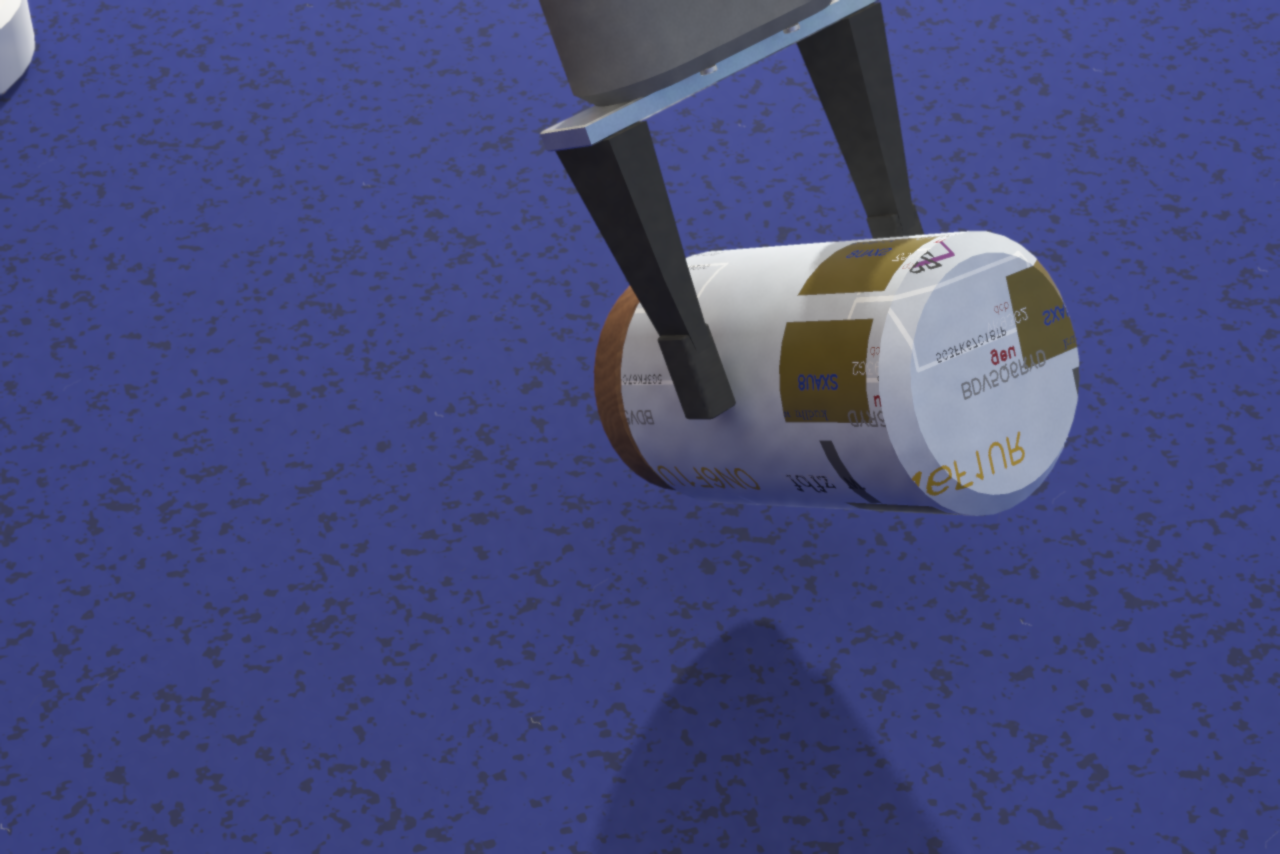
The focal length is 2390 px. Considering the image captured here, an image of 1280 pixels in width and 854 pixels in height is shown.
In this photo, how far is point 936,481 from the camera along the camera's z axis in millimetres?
648

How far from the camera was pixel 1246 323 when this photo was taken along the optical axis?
0.878 meters

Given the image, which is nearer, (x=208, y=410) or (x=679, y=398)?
(x=679, y=398)

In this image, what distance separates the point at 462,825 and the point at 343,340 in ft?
0.813

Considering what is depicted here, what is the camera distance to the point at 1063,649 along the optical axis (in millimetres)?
745

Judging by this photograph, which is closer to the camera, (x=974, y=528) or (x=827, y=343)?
(x=827, y=343)

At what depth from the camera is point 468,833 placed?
691 mm

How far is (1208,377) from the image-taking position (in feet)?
2.798

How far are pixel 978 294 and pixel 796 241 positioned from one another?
0.915 feet

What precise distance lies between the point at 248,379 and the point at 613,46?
0.890ft

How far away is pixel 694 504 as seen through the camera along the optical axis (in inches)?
31.69

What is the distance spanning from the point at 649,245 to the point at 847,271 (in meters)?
0.056

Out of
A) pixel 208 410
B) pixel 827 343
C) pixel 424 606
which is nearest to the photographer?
pixel 827 343

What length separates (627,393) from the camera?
726mm

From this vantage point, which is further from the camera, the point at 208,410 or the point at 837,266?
the point at 208,410

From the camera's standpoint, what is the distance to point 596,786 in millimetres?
704

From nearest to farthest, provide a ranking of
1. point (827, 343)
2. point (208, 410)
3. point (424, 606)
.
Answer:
point (827, 343) → point (424, 606) → point (208, 410)

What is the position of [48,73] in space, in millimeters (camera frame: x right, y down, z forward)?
(-259, -155, 1047)

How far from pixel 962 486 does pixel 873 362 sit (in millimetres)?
43

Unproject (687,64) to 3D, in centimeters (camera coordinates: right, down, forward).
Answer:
(1.3, -9.9, 65.4)

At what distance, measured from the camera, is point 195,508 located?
81.0 centimetres

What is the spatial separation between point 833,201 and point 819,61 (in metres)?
0.235

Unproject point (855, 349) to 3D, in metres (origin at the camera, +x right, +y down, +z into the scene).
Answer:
(0.058, -0.021, 0.647)
